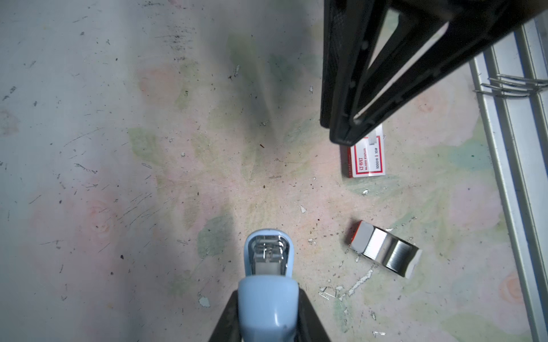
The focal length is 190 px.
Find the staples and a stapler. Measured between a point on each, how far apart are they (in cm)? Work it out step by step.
Staples: at (376, 244), depth ≈ 18.3 cm
Stapler: at (267, 266), depth ≈ 9.3 cm
Difference in the image plane ≈ 10.6 cm
Depth difference = 18.3 − 9.3 = 9.0 cm
Straight-line distance = √(difference in the image plane² + depth difference²) = √(10.6² + 9.0²) = 13.9 cm
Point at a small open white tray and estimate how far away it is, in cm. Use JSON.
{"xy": [411, 265], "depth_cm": 17.4}
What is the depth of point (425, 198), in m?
0.19
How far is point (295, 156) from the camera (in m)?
0.20
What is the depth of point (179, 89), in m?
0.20
